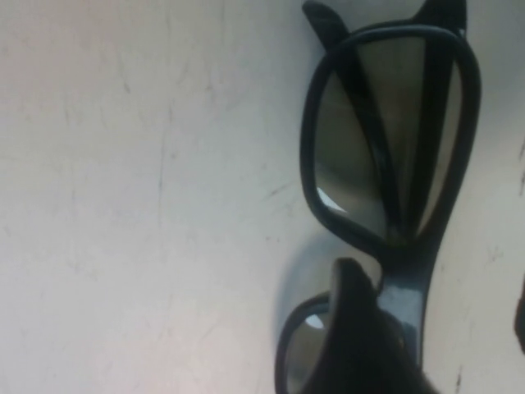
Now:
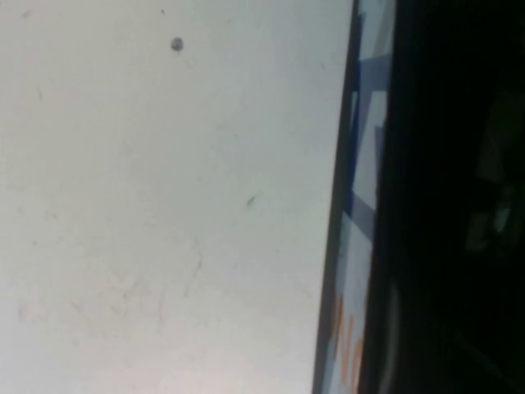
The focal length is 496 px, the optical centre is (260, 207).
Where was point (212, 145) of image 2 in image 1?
out of view
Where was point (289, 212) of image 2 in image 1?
out of view
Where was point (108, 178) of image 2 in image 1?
out of view
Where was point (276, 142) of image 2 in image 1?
out of view
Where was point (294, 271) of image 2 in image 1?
out of view
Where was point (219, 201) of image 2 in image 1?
out of view
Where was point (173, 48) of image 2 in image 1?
out of view
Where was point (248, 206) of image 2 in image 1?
out of view
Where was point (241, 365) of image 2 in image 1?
out of view
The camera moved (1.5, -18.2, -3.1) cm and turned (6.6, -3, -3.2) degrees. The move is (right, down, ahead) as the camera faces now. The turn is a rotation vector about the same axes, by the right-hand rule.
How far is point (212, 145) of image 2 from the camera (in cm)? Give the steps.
Match in image 1: out of view, so can't triangulate
Estimated depth: about 14.3 cm
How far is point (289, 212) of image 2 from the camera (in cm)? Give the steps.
Match in image 1: out of view, so can't triangulate
Estimated depth: about 14.7 cm
